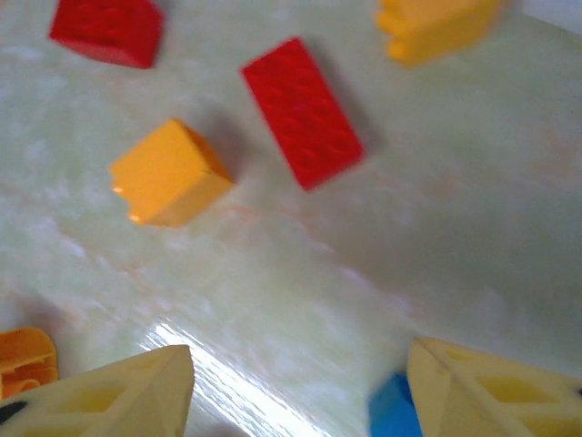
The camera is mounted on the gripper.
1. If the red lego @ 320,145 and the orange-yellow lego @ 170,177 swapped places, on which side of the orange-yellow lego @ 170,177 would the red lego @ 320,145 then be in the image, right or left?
Left
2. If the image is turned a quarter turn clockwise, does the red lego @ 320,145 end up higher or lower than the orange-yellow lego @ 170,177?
Lower
